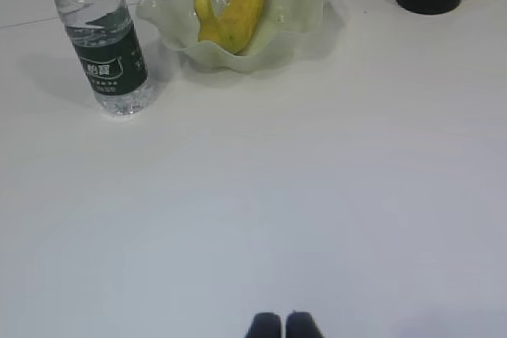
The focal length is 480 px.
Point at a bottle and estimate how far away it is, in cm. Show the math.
Pixel: (98, 25)
Opposite edges: (80, 61), (137, 41)
Span in the image = √((137 - 80)² + (61 - 41)²) = 60 px
Physical span ≈ 5.7 cm
Distance from the camera = focal length · physical span / span in the image = 480 · 5.7 / 60 = 45.6 cm
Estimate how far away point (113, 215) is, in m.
0.427
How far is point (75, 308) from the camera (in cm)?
37.5
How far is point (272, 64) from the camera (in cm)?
53.8
